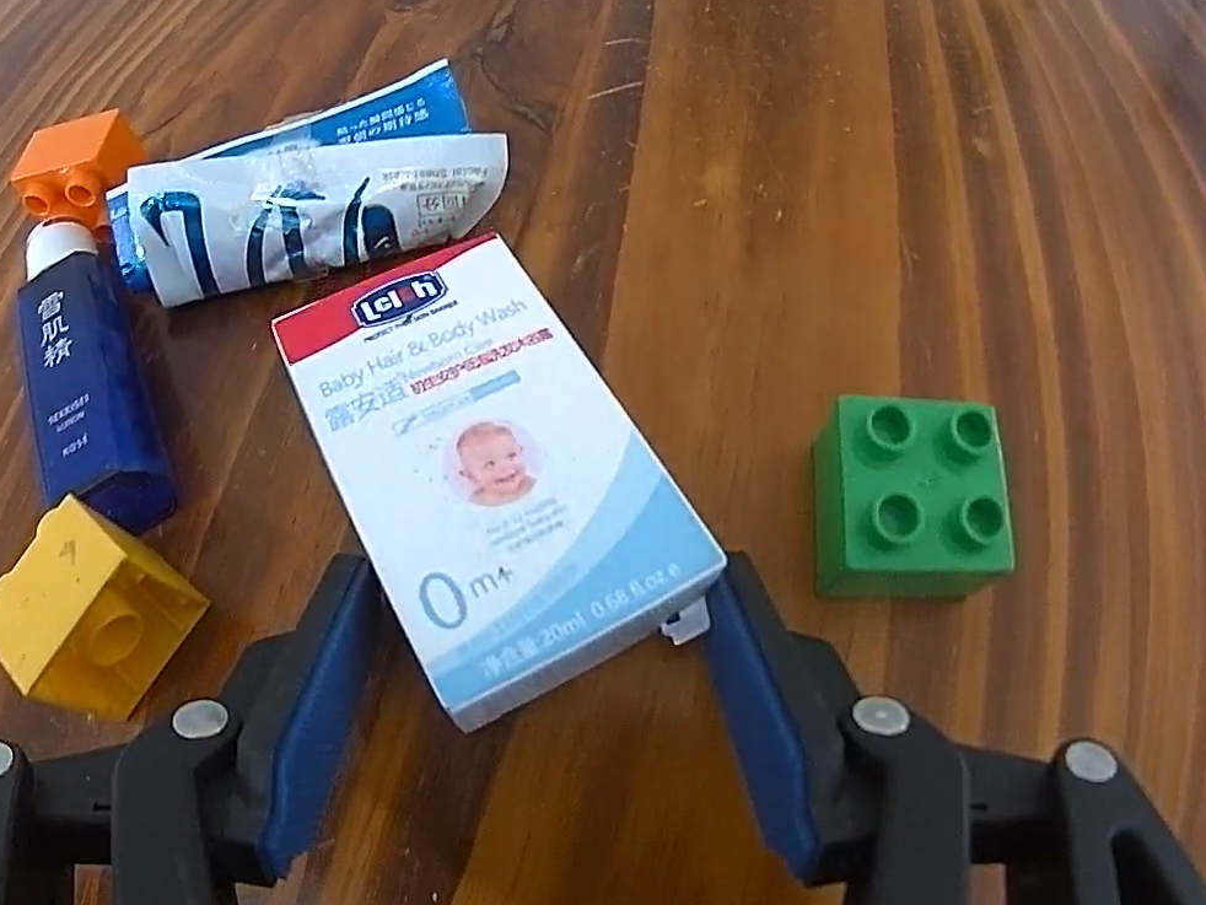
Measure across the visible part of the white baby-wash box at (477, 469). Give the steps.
Actual size ≈ 4.4 cm
Edges: (358, 533), (613, 398)
Apparent size = √((613 - 358)² + (533 - 398)²) = 289 px
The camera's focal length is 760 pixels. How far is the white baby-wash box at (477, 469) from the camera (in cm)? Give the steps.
Distance = focal length · actual size / apparent size = 760 · 4.4 / 289 = 11.6 cm
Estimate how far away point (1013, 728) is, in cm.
10.6
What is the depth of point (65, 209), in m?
0.163
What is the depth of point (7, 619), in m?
0.100
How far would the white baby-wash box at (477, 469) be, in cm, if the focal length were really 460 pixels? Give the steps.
Distance = focal length · actual size / apparent size = 460 · 4.4 / 289 = 7.0 cm
